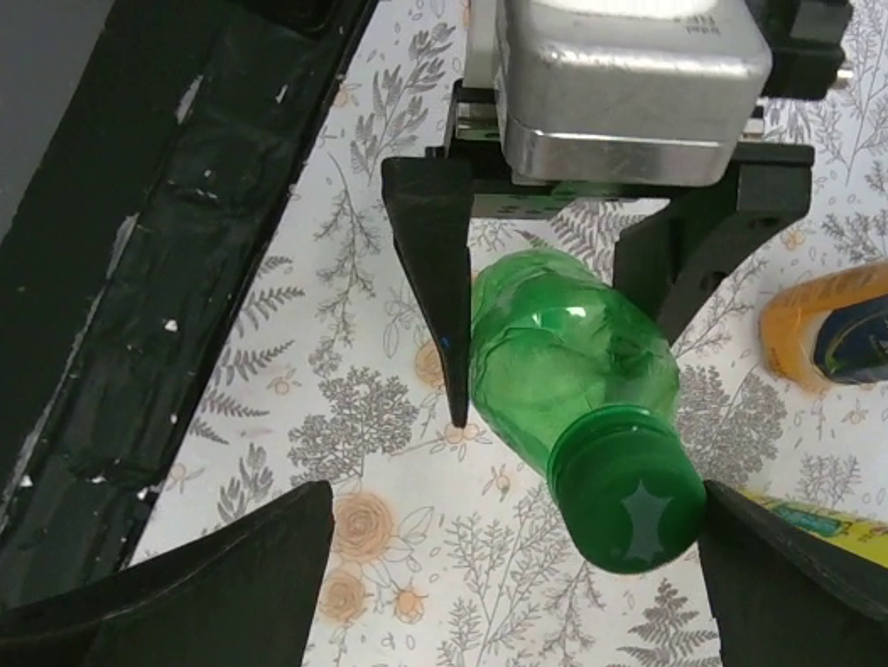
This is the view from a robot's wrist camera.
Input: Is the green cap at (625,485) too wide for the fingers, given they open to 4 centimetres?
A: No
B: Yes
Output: A
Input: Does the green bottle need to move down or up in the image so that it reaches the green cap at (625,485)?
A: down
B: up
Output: A
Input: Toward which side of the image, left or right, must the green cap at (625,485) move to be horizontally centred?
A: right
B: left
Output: B
